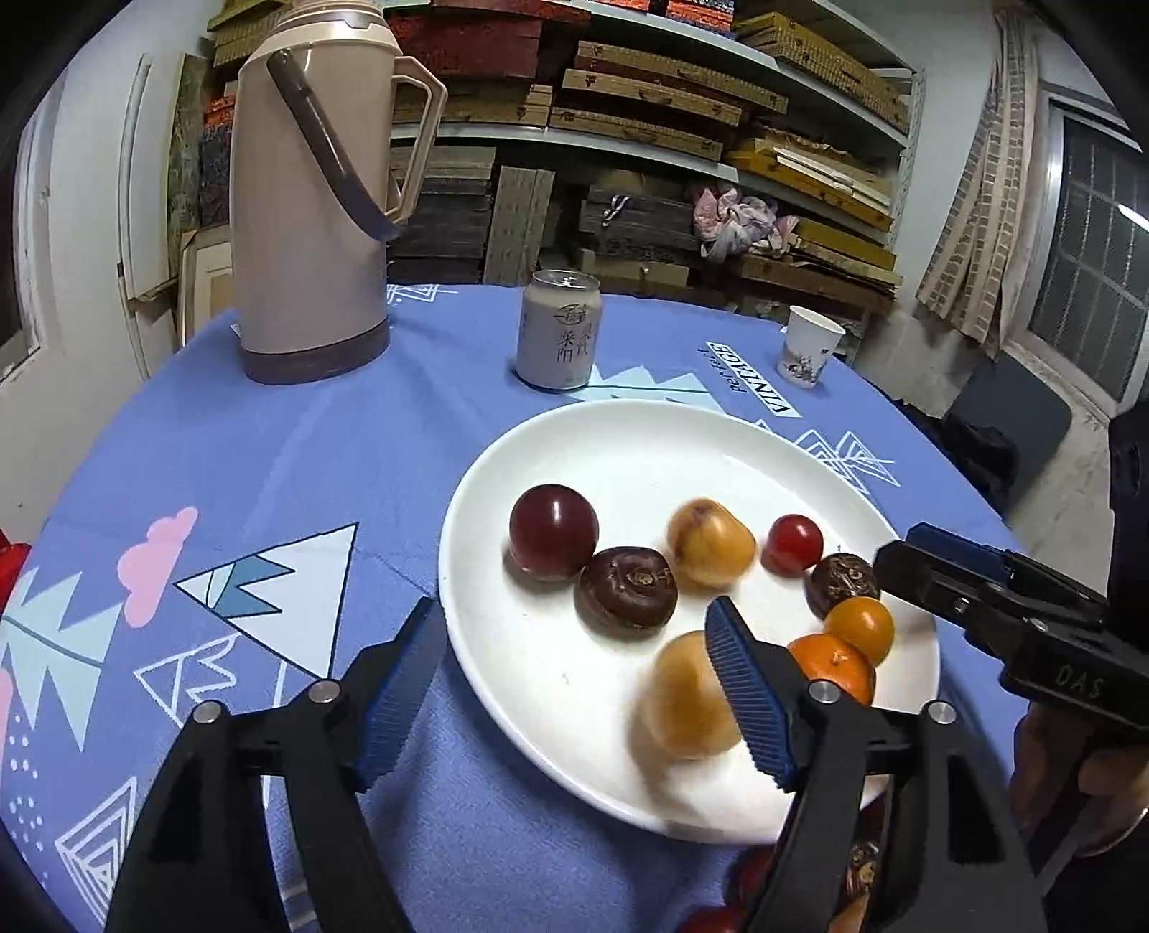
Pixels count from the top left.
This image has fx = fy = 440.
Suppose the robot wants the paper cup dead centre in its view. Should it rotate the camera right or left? right
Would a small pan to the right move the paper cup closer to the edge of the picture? no
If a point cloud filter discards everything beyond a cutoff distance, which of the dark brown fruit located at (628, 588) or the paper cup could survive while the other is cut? the dark brown fruit
